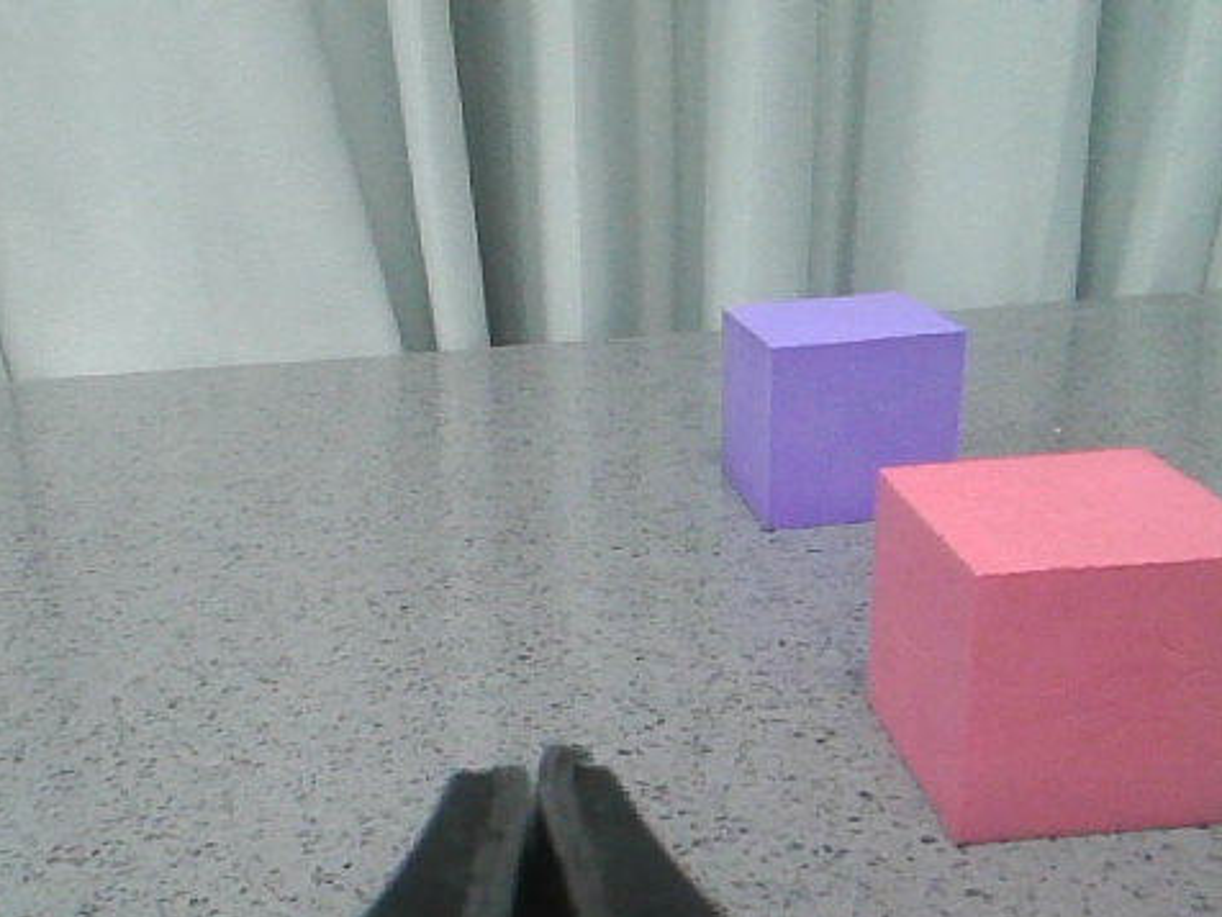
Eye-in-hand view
If a function returns true when its first argument is nearer the camera, does `check(the purple cube at x=843, y=386, the pinkish-red cube at x=1082, y=617)` return true?
A: yes
B: no
B
Does reaching the pinkish-red cube at x=1082, y=617 with the camera take a longer move than reaching the purple cube at x=843, y=386?
A: yes
B: no
B
